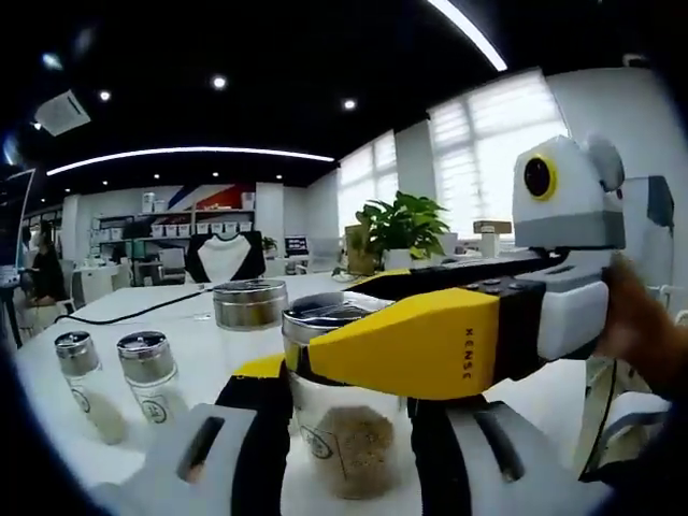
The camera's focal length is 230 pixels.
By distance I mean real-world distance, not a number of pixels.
- How far is point <378, 141> located from point <400, 154>?
- I get 0.6 m.
- How far is point <441, 189> located from point <515, 128>?
- I get 1.2 m.
- How far is point <443, 174> located from point <355, 436>?
- I get 2.9 m.
- Is point <443, 174> set back farther from the camera than point <515, 128>? Write 1 for yes and 0 for no.
- 1
- Let me know the depth of point <441, 189>.
- Estimated at 2.5 m.
